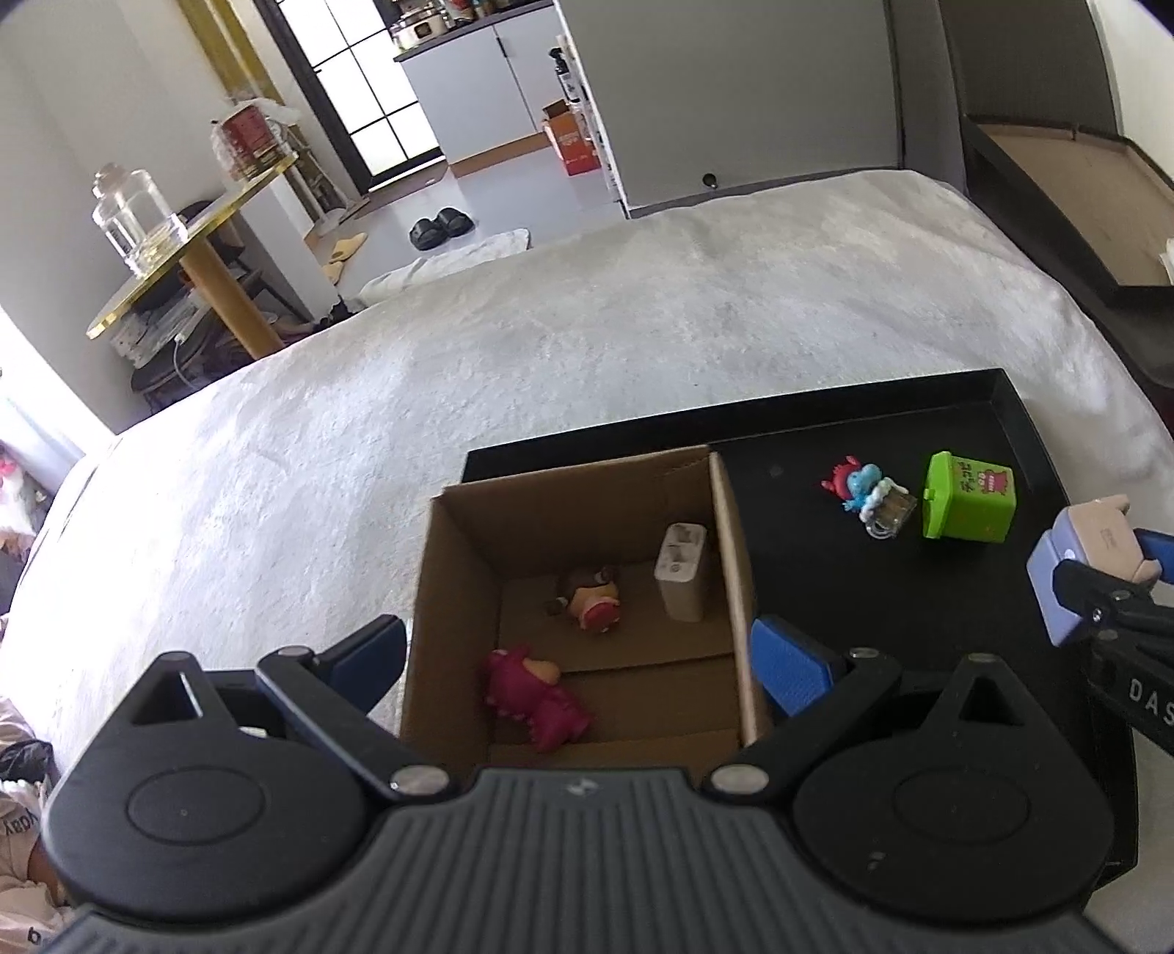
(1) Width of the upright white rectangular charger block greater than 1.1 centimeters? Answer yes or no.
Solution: Yes
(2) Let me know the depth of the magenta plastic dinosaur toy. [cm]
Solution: About 26.7 centimeters
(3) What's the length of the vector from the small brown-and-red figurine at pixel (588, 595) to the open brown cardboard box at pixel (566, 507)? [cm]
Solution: About 5.0 centimeters
